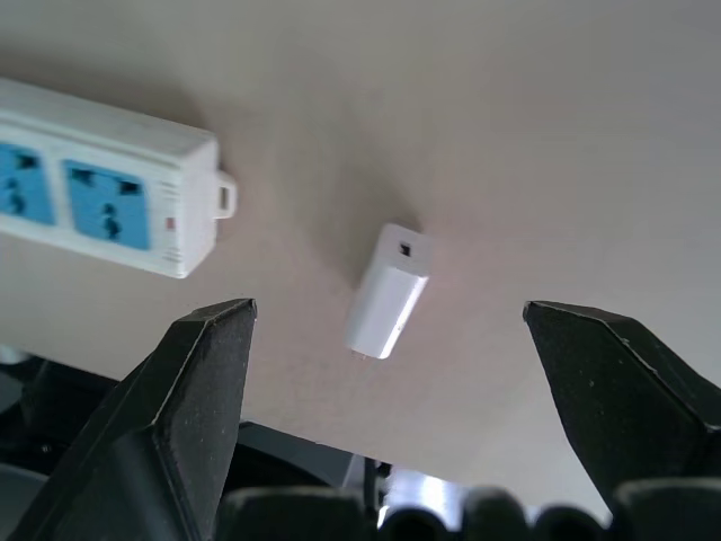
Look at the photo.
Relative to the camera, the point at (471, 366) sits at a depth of 0.237 meters.
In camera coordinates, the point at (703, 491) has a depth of 0.049 meters.
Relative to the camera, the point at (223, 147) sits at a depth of 0.197 meters.
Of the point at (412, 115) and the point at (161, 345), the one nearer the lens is the point at (161, 345).
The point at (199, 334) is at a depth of 0.074 meters.
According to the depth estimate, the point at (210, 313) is 0.085 meters from the camera.
